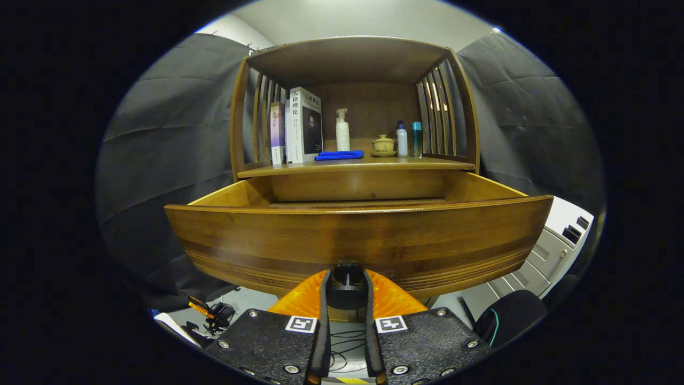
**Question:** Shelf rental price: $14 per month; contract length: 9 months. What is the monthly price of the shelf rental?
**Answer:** $14 per month

**Question:** I'd like the distance from the camera to the spot at pixel (262,290). Round it.
**Answer:** The spot at pixel (262,290) sits about 0.17 m away.

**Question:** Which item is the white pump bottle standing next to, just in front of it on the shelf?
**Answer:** The white pump bottle is next to a folded blue item.

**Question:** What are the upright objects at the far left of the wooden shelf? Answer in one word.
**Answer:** Books

**Question:** Has the cabinet at (352,107) got more than 1.5 m of space between it and the camera?
**Answer:** no

**Question:** From the viewpoint of this shot, is the blue cloth at (340,155) under 0.2 m away?
**Answer:** no

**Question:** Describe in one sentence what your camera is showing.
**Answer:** A gripper is in front of a wooden cabinet with its wide drawer pulled open and several items on the shelf above, with dark fabric hanging on both sides.

**Question:** The point at (374,165) or the drawer at (358,236): which one is farther away from the camera?
**Answer:** I think the point at (374,165).

